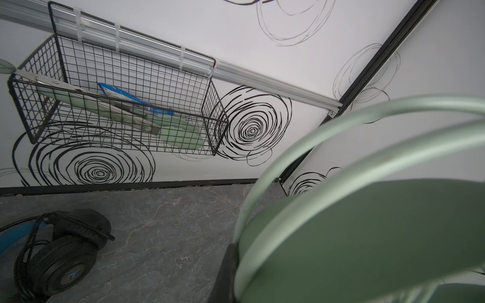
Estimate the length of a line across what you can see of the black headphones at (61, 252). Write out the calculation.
True size: about 16.1 cm
Endpoints: (51, 212), (70, 287)
Size in the image = sqrt((70 - 51)^2 + (287 - 212)^2) = 77 px
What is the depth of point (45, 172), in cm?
46.3
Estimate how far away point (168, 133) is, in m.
0.294
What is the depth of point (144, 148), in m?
0.525
